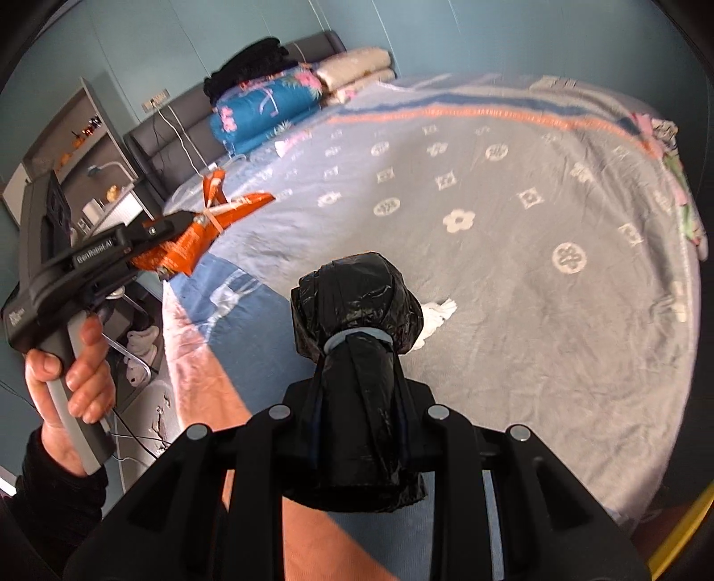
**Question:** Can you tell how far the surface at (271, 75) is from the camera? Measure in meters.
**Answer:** 1.146 m

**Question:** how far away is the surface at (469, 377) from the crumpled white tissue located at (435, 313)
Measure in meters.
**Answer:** 0.079 m

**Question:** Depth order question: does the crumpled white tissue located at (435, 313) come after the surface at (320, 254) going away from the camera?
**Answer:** no

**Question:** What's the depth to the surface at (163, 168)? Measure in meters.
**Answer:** 1.348 m

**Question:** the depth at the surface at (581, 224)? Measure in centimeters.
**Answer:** 25.9 cm

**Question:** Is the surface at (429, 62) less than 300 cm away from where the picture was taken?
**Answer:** yes

